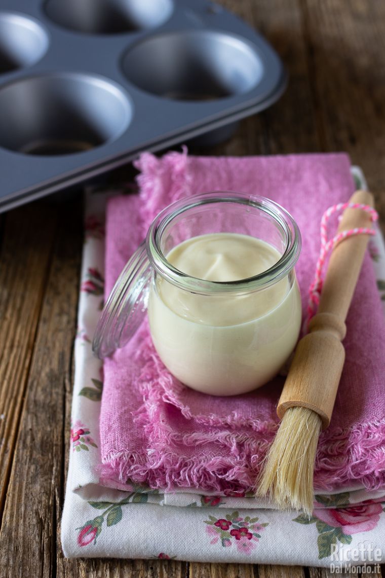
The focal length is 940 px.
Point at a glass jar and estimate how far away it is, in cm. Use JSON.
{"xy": [223, 308], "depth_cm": 36.4}
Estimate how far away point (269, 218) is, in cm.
39.7
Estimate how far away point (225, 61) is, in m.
0.587
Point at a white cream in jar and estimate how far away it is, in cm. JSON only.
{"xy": [224, 318], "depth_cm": 36.3}
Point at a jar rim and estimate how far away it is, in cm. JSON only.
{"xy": [224, 285], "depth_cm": 35.2}
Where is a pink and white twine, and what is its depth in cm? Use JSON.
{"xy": [331, 246], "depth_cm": 43.3}
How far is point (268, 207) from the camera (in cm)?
39.3
